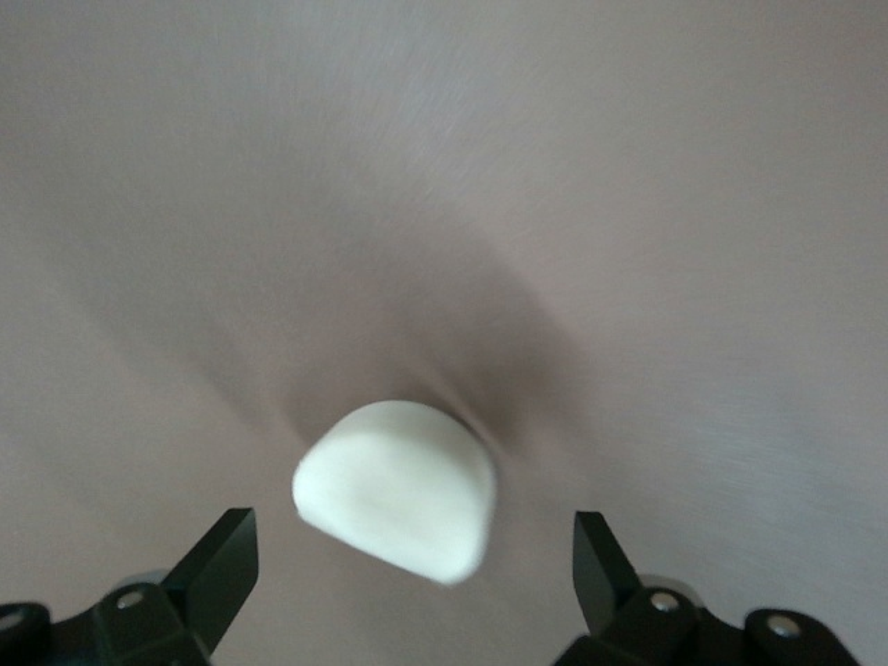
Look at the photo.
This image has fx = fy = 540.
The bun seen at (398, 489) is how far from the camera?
The camera is 6.2 inches from the bun seen at (398, 489).

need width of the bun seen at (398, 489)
Around 2.3 inches across.

